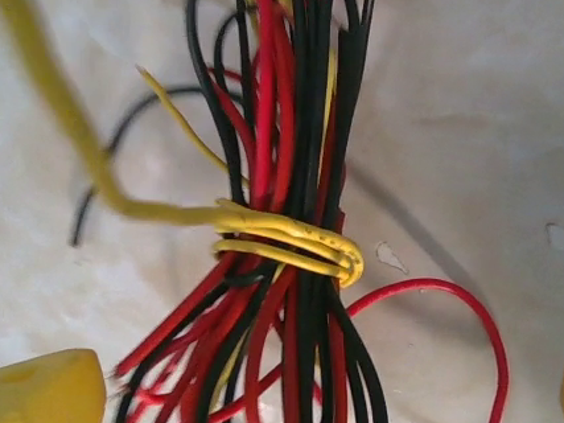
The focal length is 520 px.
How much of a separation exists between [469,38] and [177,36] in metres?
0.111

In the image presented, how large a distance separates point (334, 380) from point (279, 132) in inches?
2.38

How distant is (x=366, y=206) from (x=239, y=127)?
5.1cm

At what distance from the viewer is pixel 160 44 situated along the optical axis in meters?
0.206

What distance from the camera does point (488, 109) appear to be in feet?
0.505

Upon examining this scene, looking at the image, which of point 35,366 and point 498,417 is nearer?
point 35,366

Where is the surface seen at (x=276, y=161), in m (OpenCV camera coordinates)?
(-0.001, -0.012, 0.128)

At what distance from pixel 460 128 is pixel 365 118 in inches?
1.23

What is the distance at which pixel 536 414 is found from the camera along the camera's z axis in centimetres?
14.3

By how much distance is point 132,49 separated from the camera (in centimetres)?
21.1

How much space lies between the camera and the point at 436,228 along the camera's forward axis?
0.158 meters

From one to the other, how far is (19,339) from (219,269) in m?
0.133

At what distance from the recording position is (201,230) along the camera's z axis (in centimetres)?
19.2

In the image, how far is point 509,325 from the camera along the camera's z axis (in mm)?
148

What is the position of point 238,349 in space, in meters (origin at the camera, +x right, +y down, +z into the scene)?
(-0.010, 0.033, 0.130)

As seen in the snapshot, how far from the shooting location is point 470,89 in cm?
15.6

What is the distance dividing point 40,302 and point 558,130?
7.93 inches

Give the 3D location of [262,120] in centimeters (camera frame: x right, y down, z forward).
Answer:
(-0.5, -2.2, 12.6)

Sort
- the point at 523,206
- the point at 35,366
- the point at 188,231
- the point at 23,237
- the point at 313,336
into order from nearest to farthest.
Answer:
the point at 35,366 → the point at 313,336 → the point at 523,206 → the point at 188,231 → the point at 23,237

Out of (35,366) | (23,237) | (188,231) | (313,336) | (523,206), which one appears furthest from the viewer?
(23,237)

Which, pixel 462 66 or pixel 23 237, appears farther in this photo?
pixel 23 237

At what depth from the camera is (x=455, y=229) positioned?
0.510ft

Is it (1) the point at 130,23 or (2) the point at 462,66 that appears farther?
(1) the point at 130,23
